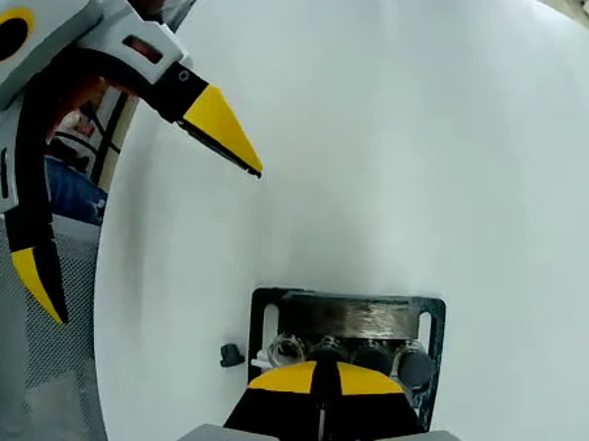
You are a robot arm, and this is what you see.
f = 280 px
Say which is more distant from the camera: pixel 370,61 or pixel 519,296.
Pixel 370,61

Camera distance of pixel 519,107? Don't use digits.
Nineteen centimetres

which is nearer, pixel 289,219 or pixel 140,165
Pixel 289,219

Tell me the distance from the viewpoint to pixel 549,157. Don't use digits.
Eighteen centimetres

